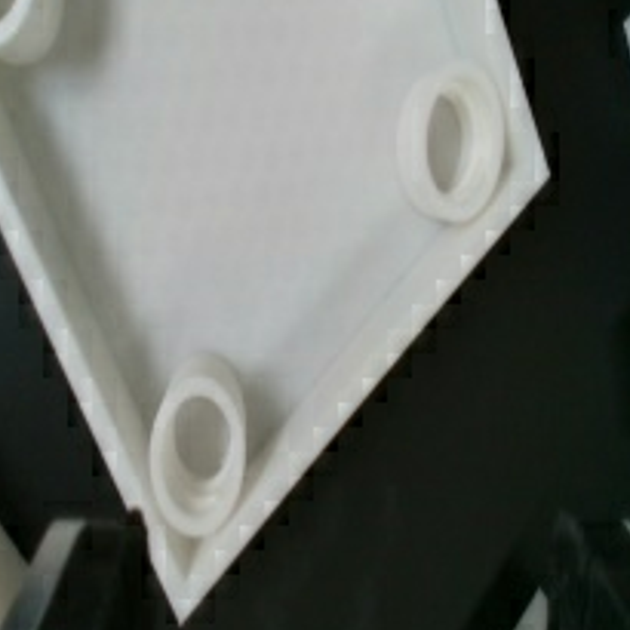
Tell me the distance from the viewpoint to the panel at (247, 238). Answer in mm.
193

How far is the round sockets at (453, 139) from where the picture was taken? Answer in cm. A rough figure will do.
19

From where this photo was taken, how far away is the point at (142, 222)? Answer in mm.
187

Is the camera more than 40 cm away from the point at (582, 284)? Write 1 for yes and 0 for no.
0

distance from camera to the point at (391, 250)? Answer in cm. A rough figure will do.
20

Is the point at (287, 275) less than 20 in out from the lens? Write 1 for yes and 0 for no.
1

